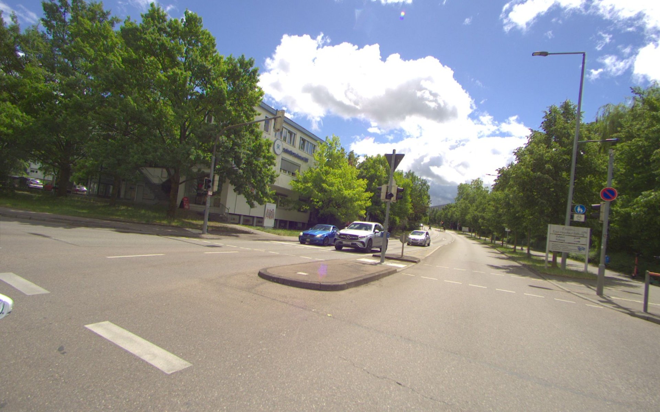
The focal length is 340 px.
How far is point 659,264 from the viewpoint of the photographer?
63.4 ft

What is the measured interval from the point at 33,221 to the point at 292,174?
24.4 meters

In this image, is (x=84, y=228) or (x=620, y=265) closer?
(x=84, y=228)

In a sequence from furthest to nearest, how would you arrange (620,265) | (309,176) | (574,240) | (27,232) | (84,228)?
(309,176), (620,265), (574,240), (84,228), (27,232)

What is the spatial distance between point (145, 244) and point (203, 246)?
1972 mm

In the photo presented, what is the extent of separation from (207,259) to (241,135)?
37.8 feet

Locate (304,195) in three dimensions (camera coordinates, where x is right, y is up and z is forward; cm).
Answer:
(-270, 190, 3411)

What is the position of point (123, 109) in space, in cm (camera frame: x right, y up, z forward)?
(-1009, 496, 1647)

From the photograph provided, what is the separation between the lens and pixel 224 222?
26953 mm

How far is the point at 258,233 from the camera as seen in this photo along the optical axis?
23989 mm

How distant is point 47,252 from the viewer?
24.7 feet

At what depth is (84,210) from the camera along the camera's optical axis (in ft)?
65.5

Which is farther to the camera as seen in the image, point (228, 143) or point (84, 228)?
point (228, 143)

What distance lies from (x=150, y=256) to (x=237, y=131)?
11933mm

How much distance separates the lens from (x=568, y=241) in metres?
15.2

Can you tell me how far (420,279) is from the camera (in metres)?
10.0

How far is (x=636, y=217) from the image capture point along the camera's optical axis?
17.1 meters

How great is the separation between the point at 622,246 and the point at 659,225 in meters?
9.18

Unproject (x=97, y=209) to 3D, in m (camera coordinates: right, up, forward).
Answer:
(-15.07, 0.33, 21.81)

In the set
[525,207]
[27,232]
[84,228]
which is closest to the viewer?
[27,232]

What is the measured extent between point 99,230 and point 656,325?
17.6 metres

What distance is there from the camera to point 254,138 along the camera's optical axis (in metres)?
21.9

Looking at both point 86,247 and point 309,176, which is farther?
point 309,176
